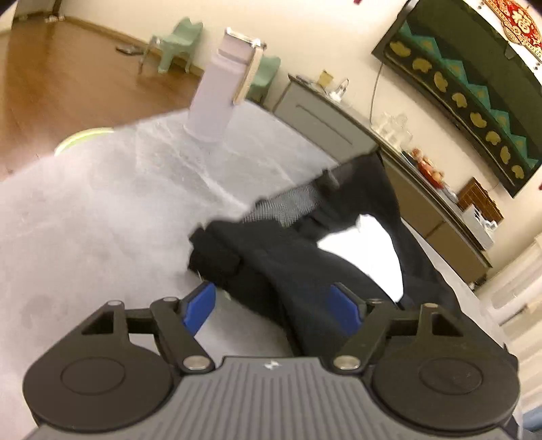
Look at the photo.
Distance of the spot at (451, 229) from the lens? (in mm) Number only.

1273

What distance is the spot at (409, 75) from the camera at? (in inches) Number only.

45.9

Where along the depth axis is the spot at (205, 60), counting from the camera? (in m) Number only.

1.627

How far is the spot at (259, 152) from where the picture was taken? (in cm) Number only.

41.4

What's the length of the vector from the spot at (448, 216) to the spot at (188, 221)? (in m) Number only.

1.547

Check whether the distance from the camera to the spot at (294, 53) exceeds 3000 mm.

no

